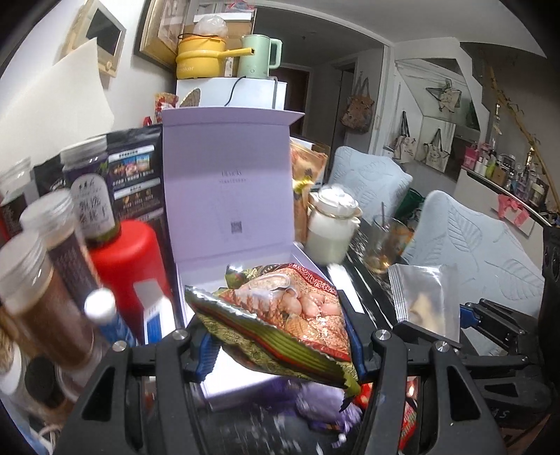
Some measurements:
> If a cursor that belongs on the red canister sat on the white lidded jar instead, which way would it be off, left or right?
right
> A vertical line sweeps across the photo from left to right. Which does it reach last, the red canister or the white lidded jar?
the white lidded jar
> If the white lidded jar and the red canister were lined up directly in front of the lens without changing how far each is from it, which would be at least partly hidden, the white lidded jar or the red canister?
the white lidded jar
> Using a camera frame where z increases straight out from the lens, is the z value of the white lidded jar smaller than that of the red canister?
no
